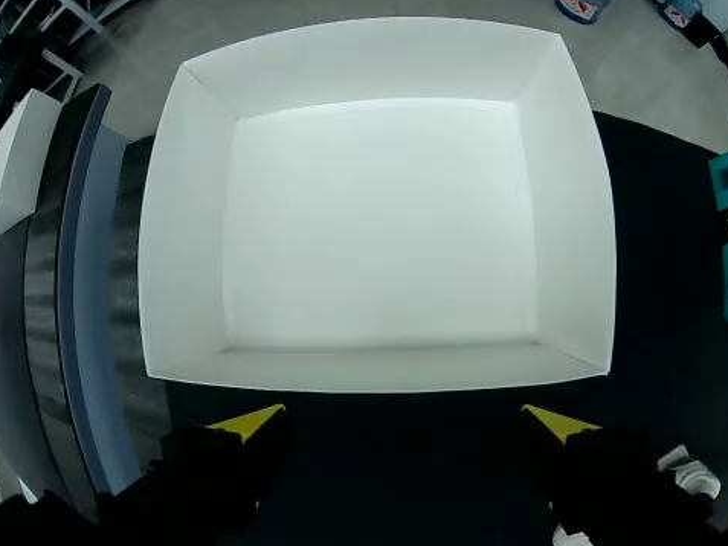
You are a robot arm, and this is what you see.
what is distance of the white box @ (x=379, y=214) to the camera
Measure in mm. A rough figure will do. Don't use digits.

Three hundred fifty millimetres

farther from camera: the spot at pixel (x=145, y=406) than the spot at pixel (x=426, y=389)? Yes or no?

Yes

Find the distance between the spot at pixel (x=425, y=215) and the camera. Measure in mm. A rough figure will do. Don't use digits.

Three hundred forty-four millimetres

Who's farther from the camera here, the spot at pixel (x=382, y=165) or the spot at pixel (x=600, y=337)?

The spot at pixel (x=382, y=165)

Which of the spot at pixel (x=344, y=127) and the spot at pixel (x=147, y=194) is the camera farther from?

The spot at pixel (x=344, y=127)

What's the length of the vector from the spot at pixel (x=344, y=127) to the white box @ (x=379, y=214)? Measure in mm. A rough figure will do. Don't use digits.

One hundred nineteen millimetres

